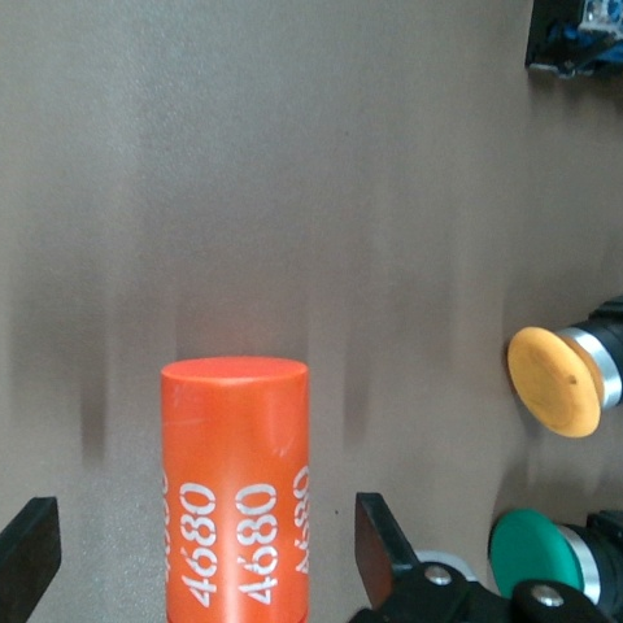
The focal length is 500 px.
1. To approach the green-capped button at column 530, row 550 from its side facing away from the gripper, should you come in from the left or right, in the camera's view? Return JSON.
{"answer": "right"}
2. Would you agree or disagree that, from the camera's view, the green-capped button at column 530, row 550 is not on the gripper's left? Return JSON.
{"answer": "agree"}
